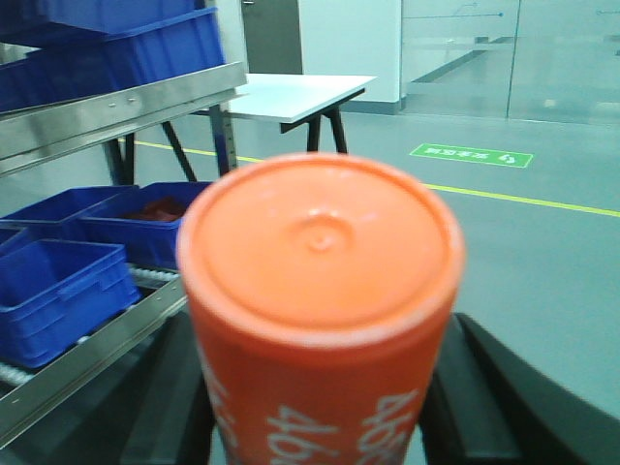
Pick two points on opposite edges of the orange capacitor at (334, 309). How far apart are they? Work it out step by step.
True size ≈ 4.1 cm
Edges: (191, 309), (449, 309)
Apparent size = 449 − 191 = 258 px
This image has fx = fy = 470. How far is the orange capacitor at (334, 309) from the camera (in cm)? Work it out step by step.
Distance from the camera = focal length × true size / apparent size = 470 × 4.1 / 258 = 7.5 cm
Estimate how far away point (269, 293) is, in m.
0.073
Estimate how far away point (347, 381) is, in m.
0.072
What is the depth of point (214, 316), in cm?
7.2
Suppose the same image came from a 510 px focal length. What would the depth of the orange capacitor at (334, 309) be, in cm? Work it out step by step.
Distance from the camera = focal length × true size / apparent size = 510 × 4.1 / 258 = 8.1 cm
